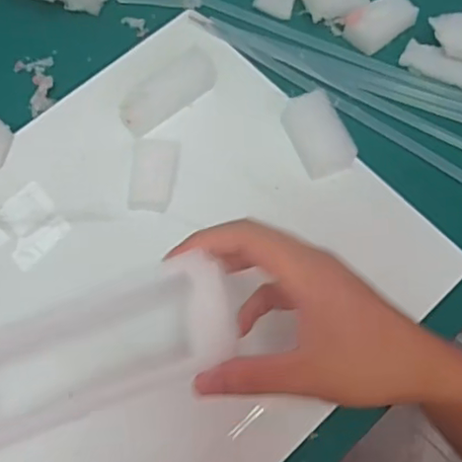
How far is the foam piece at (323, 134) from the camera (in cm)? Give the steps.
Edges: (298, 96), (338, 173)
Physical span ≈ 6.3 cm
Span in pixels = √((338 - 298)² + (173 - 96)²) = 87 px
Focal length ≈ 600 px
Distance from the camera = focal length × physical span / span in pixels = 600 × 6.3 / 87 = 43.4 cm
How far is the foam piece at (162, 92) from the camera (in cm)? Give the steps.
Edges: (121, 121), (212, 60)
Physical span ≈ 8.0 cm
Span in pixels = √((212 - 121)² + (121 - 60)²) = 110 px
Distance from the camera = focal length × physical span / span in pixels = 600 × 8.0 / 110 = 43.6 cm
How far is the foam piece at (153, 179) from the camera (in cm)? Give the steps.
Edges: (157, 139), (149, 210)
Physical span ≈ 5.1 cm
Span in pixels = √((157 - 149)² + (210 - 139)²) = 71 px
Distance from the camera = focal length × physical span / span in pixels = 600 × 5.1 / 71 = 43.1 cm
